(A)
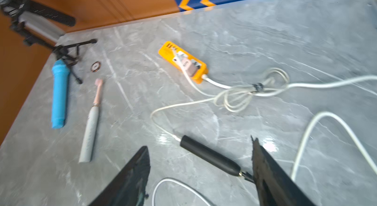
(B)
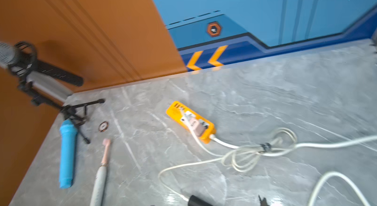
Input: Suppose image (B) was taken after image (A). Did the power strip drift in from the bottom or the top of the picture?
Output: the top
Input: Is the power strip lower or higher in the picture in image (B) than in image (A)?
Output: lower
